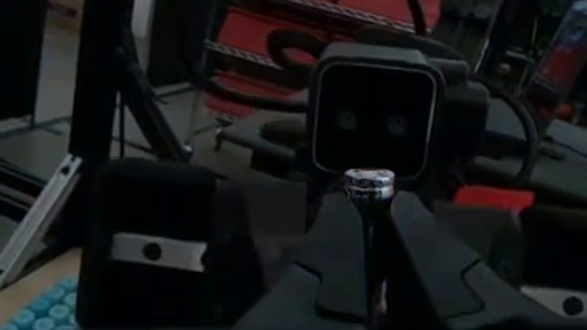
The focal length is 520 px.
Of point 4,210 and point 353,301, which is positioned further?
point 4,210

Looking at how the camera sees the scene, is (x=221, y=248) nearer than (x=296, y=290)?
No

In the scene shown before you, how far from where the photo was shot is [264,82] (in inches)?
110.04

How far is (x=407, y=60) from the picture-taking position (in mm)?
183

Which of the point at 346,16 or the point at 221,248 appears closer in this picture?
the point at 221,248

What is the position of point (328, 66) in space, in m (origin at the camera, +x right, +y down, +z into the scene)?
(0.012, -0.034, 0.179)

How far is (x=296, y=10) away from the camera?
265.0 cm

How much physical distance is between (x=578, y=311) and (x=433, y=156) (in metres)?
0.068

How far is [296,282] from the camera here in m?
0.069

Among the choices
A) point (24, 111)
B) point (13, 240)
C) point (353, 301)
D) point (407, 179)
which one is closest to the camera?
point (353, 301)

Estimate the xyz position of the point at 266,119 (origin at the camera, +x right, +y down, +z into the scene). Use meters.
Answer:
(-0.050, -0.085, 0.980)

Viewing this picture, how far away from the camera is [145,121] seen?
1.774 feet

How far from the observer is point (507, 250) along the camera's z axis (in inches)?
6.30

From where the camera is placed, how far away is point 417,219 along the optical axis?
0.297 feet

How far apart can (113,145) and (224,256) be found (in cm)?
45.3

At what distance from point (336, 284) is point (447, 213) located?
0.101 m

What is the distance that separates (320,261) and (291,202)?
0.291 ft

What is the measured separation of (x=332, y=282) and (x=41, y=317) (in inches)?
18.42

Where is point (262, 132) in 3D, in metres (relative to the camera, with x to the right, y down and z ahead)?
(-0.052, -0.057, 0.905)

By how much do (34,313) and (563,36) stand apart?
2.937 feet

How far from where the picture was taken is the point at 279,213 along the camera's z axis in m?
0.161

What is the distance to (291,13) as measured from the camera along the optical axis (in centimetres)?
266.5

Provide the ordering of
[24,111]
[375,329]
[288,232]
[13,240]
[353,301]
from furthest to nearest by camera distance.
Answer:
[24,111]
[13,240]
[288,232]
[375,329]
[353,301]
